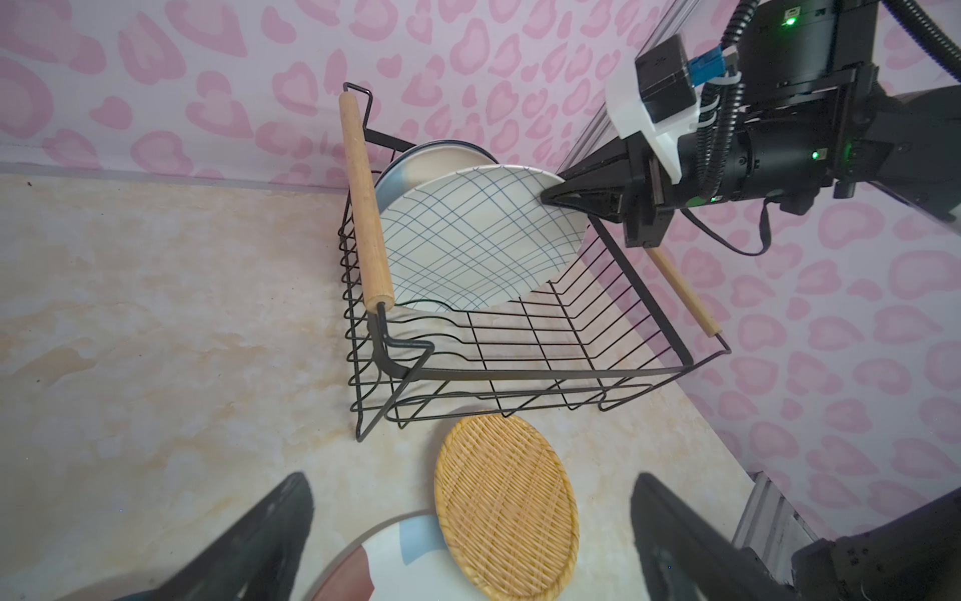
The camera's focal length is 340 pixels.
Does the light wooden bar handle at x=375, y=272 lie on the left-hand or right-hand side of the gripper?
Left

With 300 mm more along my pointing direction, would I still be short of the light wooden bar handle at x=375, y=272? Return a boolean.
False

